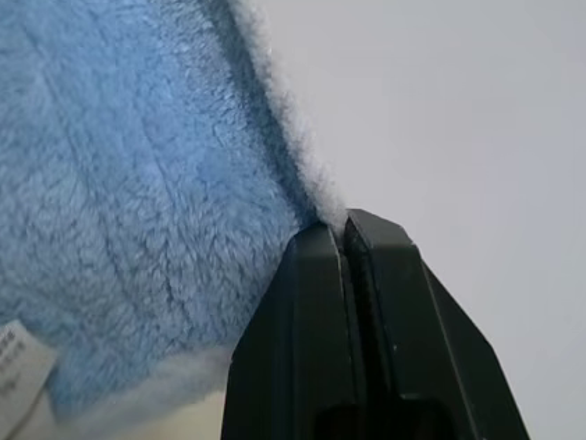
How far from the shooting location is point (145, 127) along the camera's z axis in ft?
0.300

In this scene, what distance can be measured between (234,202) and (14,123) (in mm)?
37

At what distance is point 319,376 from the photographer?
2.45 inches

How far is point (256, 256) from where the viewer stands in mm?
95

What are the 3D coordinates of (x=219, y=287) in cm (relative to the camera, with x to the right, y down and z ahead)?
(-1.3, 1.2, 9.5)

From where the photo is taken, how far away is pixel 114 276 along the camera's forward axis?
0.089 m

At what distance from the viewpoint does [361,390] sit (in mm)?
62

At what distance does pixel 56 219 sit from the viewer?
8.6 centimetres

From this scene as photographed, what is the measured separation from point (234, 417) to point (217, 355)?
35 millimetres

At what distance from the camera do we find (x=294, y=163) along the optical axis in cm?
9.7

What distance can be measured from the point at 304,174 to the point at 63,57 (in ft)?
0.145

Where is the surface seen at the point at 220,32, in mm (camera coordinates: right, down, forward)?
(-13, -34, 99)

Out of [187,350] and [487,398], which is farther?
[187,350]

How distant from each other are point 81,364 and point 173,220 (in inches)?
1.10

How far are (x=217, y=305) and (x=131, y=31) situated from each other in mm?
49

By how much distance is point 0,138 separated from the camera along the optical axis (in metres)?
0.084

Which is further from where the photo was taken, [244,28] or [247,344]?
[244,28]

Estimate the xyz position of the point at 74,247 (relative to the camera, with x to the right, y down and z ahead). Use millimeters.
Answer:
(-35, 4, 88)

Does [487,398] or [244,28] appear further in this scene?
[244,28]

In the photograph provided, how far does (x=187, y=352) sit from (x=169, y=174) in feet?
0.104

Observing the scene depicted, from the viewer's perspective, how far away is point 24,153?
84 millimetres
